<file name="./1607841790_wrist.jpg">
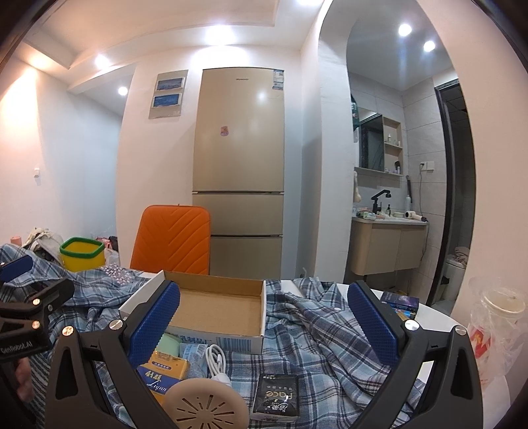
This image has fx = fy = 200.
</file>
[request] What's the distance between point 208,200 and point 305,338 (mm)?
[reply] 943 millimeters or so.
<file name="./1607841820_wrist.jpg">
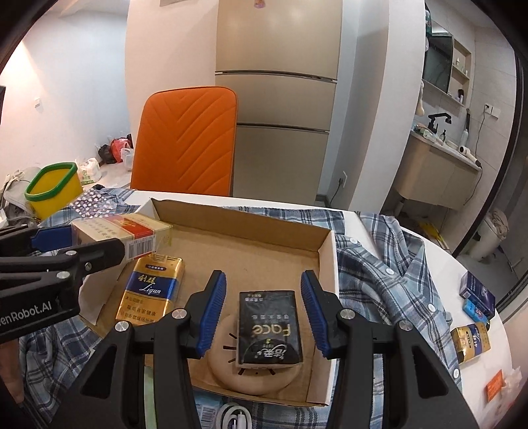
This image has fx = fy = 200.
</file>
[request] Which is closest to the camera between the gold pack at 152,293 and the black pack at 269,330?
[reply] The black pack is closer to the camera.
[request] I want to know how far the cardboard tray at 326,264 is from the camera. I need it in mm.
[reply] I'd estimate 204 millimeters.
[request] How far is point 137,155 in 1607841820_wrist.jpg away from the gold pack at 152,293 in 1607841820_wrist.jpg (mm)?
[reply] About 554 millimeters, straight-line.
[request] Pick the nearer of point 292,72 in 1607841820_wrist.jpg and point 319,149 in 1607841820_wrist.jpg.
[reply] The nearer one is point 292,72 in 1607841820_wrist.jpg.
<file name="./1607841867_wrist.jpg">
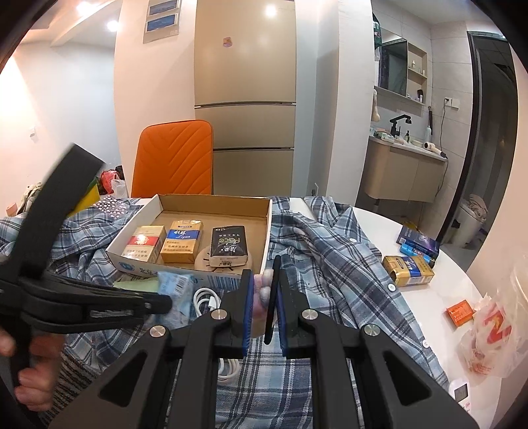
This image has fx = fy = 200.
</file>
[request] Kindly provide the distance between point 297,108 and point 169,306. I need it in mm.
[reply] Straight line: 1563 millimeters.
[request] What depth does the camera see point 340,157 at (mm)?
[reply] Maybe 1113 millimeters.
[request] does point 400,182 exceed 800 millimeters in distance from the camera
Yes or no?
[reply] yes
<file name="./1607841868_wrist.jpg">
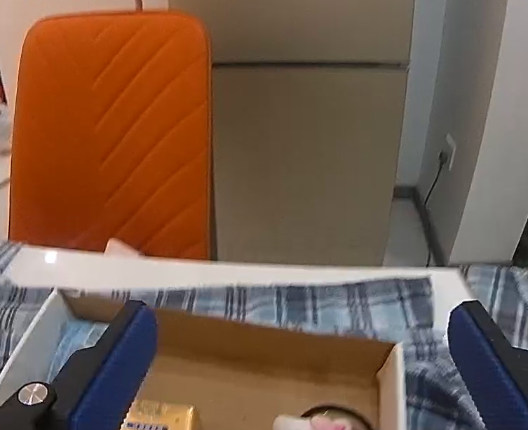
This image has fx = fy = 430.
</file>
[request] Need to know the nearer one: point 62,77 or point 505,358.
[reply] Point 505,358, by the look of it.
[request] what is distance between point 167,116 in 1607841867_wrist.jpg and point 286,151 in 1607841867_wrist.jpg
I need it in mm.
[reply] Around 1015 millimeters, point to point.
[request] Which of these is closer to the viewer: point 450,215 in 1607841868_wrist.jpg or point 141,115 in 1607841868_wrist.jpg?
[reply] Point 141,115 in 1607841868_wrist.jpg is nearer.
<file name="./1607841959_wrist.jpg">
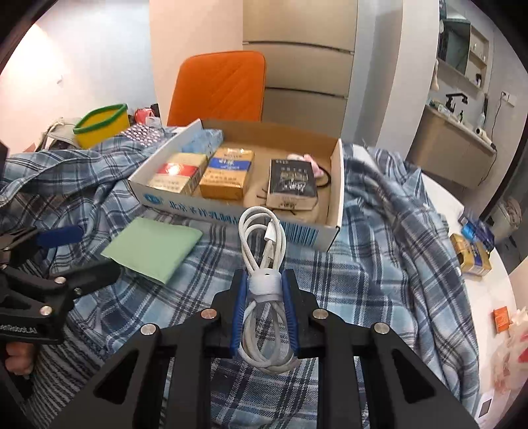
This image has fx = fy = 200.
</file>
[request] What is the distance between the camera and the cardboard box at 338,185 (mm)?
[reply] It's about 209 millimeters away.
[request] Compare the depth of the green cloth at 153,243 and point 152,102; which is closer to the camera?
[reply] The green cloth at 153,243 is closer to the camera.
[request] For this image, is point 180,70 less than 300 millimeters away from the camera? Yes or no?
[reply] no
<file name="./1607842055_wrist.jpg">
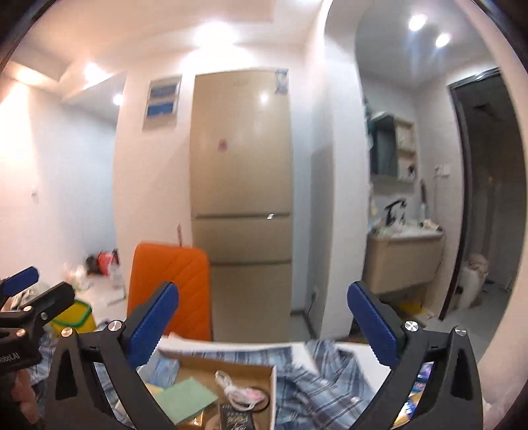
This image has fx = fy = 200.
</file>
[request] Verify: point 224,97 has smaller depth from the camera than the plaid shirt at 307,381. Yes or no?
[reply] no
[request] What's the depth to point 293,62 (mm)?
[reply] Looks like 1327 millimeters.
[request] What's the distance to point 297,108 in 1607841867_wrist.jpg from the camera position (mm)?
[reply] 1357 millimeters or so.
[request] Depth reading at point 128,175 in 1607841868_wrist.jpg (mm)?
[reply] About 552 millimeters.
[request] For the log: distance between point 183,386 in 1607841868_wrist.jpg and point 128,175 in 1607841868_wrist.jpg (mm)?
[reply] It comes to 351 millimeters.
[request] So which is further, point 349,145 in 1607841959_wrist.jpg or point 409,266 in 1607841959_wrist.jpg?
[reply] That would be point 349,145 in 1607841959_wrist.jpg.
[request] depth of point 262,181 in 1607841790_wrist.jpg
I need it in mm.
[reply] The camera is 1104 millimeters from point 262,181 in 1607841790_wrist.jpg.
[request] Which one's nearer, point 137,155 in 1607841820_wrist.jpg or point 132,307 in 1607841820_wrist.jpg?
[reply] Closer: point 132,307 in 1607841820_wrist.jpg
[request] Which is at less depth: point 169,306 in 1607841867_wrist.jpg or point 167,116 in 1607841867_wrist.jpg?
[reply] That would be point 169,306 in 1607841867_wrist.jpg.
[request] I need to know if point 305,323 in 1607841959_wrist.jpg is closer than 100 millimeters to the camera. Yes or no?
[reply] yes
